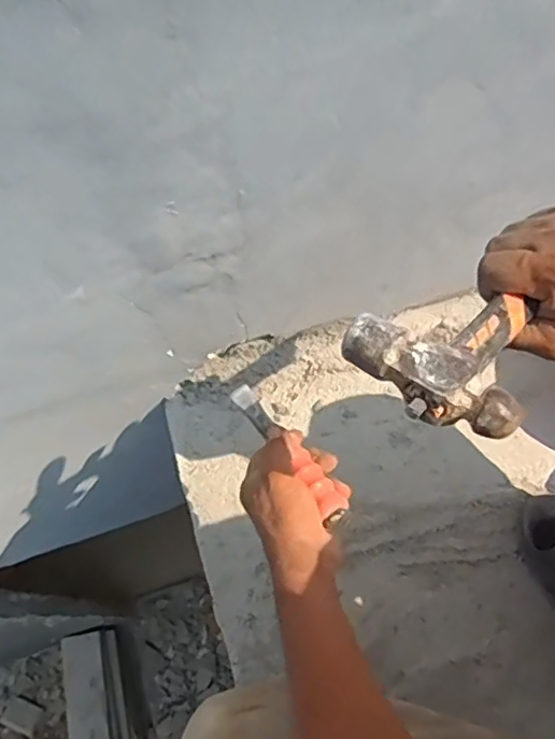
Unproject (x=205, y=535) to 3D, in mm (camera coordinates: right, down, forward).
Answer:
(-91, 214, 809)

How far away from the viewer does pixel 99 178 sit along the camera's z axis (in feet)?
1.56

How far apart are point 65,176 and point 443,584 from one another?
2.048 ft

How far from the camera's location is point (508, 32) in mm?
480

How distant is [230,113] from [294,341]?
421 mm

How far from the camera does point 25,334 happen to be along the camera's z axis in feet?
2.08

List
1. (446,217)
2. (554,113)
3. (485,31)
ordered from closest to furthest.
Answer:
(485,31)
(554,113)
(446,217)

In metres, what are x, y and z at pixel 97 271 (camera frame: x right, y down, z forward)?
(-0.160, -0.086, 0.575)

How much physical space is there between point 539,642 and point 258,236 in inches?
22.84

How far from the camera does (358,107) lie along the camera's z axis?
497 millimetres

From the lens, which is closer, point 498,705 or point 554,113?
point 554,113

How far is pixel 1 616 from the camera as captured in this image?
2.09 m

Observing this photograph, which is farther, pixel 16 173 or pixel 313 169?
pixel 313 169

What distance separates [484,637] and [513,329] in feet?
1.66

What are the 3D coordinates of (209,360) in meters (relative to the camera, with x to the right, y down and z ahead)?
(-0.089, -0.010, 0.837)

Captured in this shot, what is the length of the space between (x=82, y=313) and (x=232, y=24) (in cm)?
31.7

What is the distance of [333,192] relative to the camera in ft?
1.92

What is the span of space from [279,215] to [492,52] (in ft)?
0.70

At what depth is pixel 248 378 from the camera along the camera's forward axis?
88.7 cm

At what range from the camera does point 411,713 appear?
0.52 m

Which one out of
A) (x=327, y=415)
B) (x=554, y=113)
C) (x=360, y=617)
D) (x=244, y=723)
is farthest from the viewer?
(x=327, y=415)

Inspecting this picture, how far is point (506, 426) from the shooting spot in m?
0.34

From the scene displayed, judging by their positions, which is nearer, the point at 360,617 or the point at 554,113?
the point at 554,113
